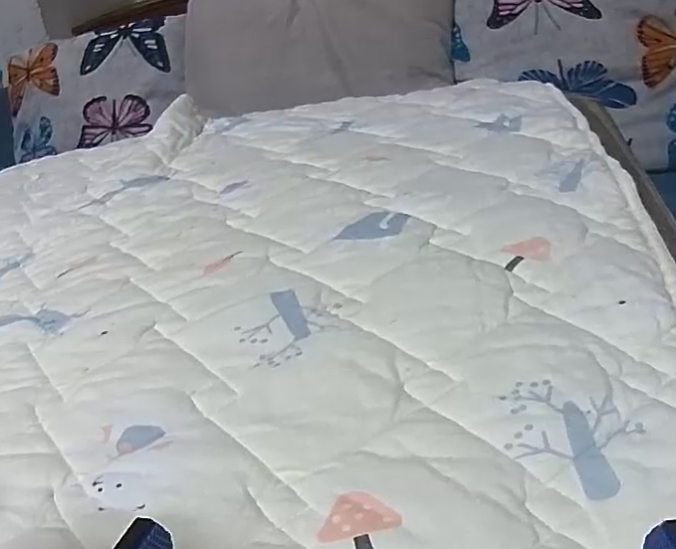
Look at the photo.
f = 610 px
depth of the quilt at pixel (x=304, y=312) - 312 mm
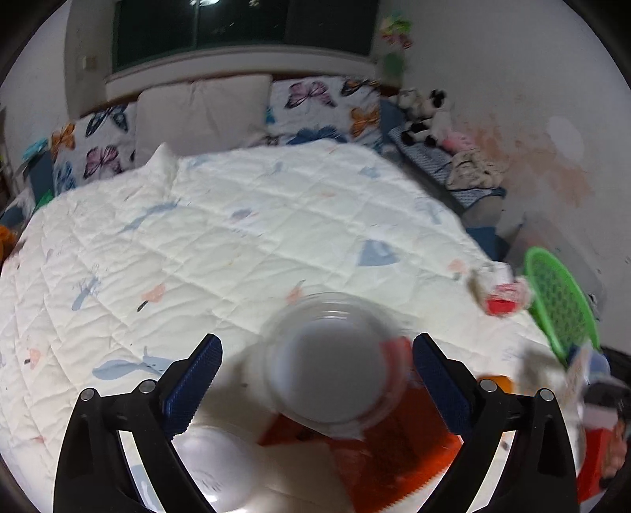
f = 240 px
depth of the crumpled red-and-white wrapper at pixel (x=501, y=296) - 174 mm
